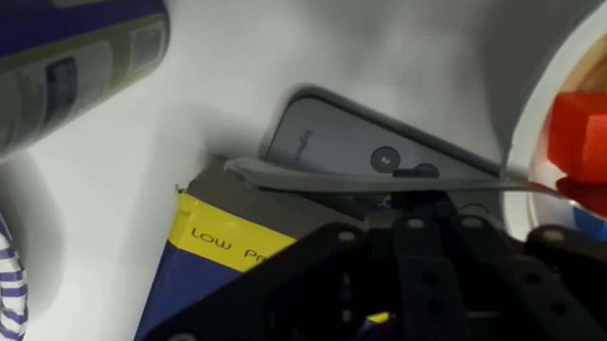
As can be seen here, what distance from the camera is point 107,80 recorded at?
164 mm

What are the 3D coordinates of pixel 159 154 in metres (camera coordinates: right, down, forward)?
(-0.068, -0.008, 0.238)

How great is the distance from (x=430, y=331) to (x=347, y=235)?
4.1 cm

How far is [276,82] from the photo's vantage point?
0.217 metres

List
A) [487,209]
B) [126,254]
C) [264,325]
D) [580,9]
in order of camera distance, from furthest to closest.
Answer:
1. [126,254]
2. [487,209]
3. [580,9]
4. [264,325]

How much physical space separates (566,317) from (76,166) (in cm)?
22.4

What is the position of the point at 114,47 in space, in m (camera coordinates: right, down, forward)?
(-0.063, -0.041, 0.165)

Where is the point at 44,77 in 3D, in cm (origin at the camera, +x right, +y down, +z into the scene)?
(-6.6, -2.4, 12.8)

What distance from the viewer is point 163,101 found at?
0.226m

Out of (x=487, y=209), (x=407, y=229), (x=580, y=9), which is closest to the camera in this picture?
(x=407, y=229)

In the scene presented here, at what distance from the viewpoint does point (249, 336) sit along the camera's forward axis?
91 millimetres

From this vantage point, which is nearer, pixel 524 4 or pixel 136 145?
pixel 524 4

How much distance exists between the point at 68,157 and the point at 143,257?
63 millimetres

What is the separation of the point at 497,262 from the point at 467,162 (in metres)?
0.127

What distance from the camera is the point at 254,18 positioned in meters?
0.206

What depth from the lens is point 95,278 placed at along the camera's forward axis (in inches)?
10.72

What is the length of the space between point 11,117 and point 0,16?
26 millimetres

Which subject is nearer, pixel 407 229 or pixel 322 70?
pixel 407 229

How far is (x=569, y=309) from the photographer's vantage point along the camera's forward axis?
88mm

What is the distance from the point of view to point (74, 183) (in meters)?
0.249

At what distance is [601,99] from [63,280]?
27.3 centimetres

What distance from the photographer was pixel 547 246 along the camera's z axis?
0.115m
